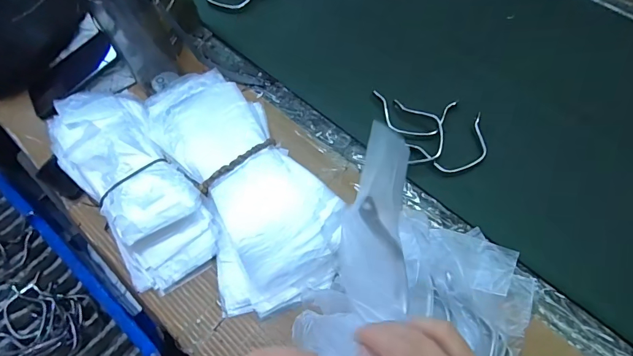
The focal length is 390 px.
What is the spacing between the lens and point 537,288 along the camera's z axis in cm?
47.6

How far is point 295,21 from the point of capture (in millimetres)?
718

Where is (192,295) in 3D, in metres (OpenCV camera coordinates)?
(-0.157, 0.149, 0.490)

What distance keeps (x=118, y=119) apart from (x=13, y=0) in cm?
29.8

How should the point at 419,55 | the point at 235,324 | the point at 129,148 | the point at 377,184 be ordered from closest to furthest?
1. the point at 377,184
2. the point at 235,324
3. the point at 129,148
4. the point at 419,55

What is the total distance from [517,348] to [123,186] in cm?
51.1

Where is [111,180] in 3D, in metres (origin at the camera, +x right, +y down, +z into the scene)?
(-0.274, 0.003, 0.516)

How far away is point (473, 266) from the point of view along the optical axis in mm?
403

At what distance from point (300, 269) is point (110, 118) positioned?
337 mm

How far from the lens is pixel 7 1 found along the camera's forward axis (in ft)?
2.010

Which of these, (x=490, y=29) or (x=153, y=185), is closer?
(x=153, y=185)

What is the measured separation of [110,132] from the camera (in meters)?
0.525

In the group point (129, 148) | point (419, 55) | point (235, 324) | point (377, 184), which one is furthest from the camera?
point (419, 55)

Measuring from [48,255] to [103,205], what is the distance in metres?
0.365

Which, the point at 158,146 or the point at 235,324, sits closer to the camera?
the point at 235,324

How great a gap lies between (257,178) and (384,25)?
41.0cm

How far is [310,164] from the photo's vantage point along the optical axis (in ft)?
1.852

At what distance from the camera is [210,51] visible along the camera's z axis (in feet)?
2.167

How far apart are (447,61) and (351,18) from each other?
198mm

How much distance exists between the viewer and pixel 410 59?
692 mm

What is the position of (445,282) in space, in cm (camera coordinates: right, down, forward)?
(13.5, 10.9, 40.3)

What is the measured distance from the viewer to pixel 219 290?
486mm
